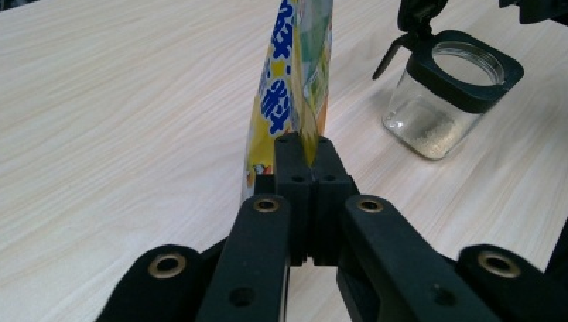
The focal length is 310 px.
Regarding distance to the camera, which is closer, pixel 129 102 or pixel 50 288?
pixel 50 288

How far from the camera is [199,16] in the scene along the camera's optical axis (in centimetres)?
39.9

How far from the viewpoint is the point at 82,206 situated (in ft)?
0.771

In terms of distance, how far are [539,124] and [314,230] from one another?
0.369 metres

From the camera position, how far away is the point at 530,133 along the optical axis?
1.066 feet

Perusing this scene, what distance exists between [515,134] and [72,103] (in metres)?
0.449

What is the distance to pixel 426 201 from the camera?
0.265 metres

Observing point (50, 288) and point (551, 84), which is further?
point (551, 84)

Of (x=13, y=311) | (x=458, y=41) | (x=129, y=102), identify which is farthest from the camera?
(x=129, y=102)

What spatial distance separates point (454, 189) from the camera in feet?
0.903

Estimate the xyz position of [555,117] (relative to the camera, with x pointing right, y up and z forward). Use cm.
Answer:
(30.1, 4.8, 34.2)

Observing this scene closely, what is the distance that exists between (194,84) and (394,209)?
0.960 feet

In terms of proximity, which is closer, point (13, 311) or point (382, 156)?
point (13, 311)

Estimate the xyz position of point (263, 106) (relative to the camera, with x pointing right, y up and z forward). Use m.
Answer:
(-0.011, 0.028, 0.159)

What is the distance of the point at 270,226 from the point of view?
69mm

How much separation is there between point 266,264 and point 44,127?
0.310 metres

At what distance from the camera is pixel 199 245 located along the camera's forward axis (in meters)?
0.226

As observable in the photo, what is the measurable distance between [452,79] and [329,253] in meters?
0.204

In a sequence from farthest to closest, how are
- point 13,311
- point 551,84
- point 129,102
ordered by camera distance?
1. point 551,84
2. point 129,102
3. point 13,311

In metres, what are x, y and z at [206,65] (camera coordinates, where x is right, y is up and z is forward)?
(-0.087, 0.107, 0.344)

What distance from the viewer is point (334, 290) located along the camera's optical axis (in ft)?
0.710

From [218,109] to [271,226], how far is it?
0.255 metres

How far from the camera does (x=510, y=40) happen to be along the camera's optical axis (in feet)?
1.400
